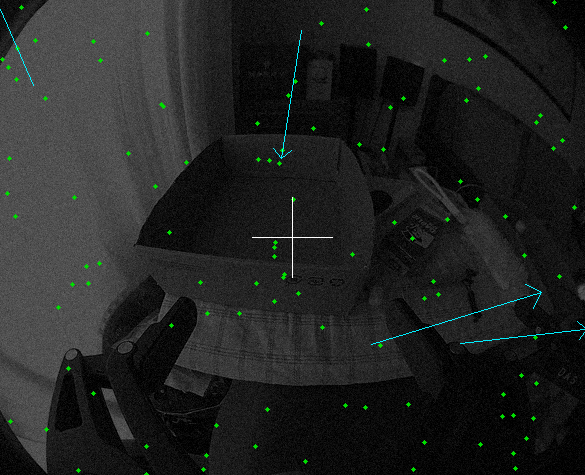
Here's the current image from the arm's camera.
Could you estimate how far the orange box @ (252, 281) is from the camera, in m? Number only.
0.206
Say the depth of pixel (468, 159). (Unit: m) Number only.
0.751
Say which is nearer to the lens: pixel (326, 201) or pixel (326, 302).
pixel (326, 302)
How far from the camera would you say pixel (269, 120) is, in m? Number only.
0.643
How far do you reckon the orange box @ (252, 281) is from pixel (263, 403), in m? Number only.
0.139
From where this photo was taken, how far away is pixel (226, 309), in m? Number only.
0.251
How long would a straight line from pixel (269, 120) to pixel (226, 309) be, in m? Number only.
0.596
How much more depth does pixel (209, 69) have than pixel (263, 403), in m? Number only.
0.203
